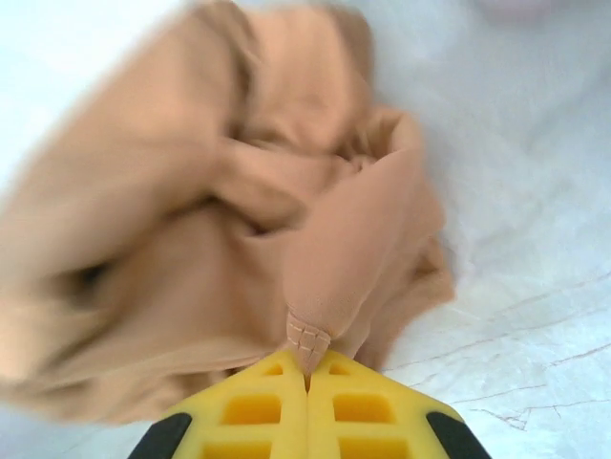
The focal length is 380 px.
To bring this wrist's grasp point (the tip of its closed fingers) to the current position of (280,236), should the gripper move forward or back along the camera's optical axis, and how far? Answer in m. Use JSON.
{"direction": "forward", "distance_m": 0.068}

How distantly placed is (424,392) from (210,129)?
15.8 centimetres

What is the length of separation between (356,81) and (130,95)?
0.348 feet

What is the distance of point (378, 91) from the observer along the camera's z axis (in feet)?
0.653

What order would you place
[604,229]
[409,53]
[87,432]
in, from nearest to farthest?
[604,229] < [409,53] < [87,432]

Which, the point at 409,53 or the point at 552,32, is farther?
the point at 409,53

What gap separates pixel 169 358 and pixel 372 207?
0.099m

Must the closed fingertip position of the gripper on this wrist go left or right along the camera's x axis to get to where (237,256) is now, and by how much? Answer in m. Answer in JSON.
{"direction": "left", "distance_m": 0.030}

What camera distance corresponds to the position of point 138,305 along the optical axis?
0.144 m

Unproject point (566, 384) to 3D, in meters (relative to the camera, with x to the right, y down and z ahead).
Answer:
(0.110, 0.064, 0.153)

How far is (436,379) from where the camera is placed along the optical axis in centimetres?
17.6

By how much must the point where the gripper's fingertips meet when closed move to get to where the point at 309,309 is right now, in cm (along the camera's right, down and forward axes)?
(0.1, -1.5, 0.2)

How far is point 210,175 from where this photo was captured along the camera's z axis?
6.42 inches

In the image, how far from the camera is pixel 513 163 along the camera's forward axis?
0.168 m

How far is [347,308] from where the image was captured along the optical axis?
9.9 centimetres

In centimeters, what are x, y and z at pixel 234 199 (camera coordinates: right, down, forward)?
(-2.9, -1.4, 16.6)

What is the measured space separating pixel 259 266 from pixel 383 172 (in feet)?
0.229

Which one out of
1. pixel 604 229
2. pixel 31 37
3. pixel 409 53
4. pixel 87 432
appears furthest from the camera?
pixel 31 37

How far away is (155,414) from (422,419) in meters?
0.163

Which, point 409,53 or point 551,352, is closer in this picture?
point 551,352

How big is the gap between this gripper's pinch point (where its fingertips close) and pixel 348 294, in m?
0.023

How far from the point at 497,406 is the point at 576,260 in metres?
0.071

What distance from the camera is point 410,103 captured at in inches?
7.51

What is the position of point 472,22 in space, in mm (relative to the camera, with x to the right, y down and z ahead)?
(83, -101, 180)

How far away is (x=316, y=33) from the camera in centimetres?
16.8

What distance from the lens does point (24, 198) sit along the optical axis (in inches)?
5.76

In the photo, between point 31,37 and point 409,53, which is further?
point 31,37
